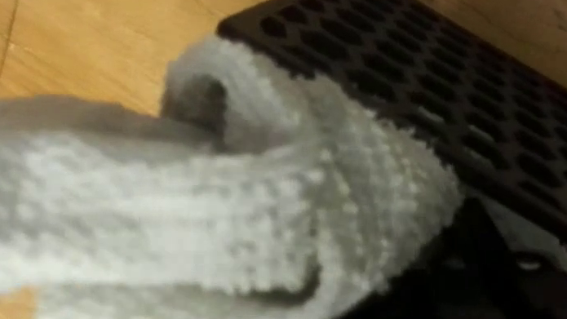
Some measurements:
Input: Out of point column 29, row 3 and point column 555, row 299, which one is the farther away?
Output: Farther: point column 29, row 3
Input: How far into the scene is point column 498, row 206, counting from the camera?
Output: Its depth is about 14.3 centimeters.
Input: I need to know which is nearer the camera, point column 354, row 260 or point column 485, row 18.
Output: Point column 354, row 260 is nearer.
